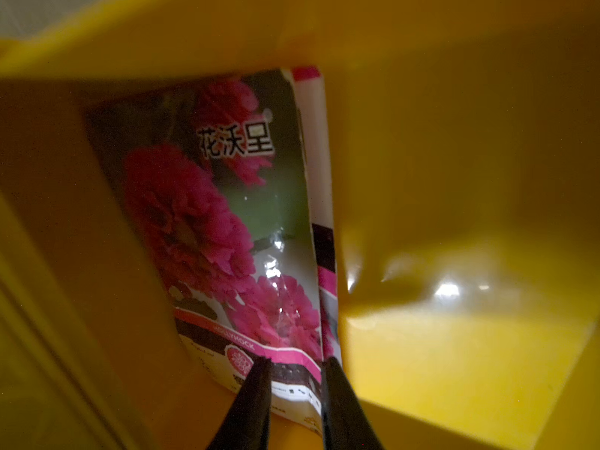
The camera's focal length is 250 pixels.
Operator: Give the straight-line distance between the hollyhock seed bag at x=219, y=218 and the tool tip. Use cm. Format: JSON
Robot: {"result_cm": 6.1}
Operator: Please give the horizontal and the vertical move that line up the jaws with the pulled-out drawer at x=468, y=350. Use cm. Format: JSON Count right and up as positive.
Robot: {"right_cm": 6.6, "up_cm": 0.8}
